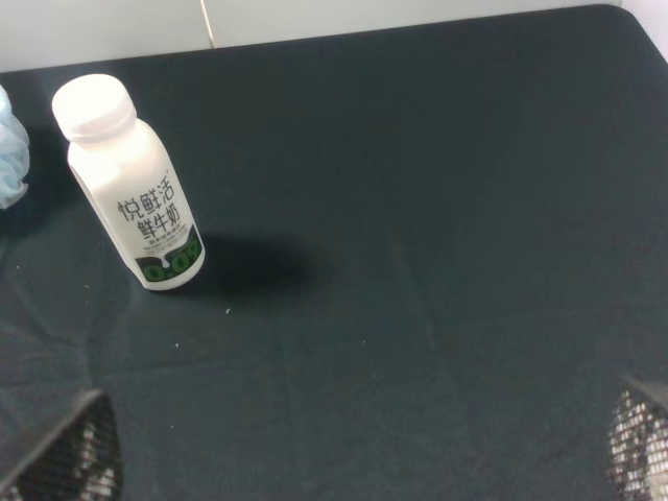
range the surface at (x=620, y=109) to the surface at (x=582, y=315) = 23.0 cm.
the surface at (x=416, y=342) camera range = 41.8 cm.
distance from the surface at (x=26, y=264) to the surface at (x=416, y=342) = 29.4 cm.
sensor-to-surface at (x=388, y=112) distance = 57.3 cm.
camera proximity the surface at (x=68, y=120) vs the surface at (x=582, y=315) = The surface at (x=68, y=120).
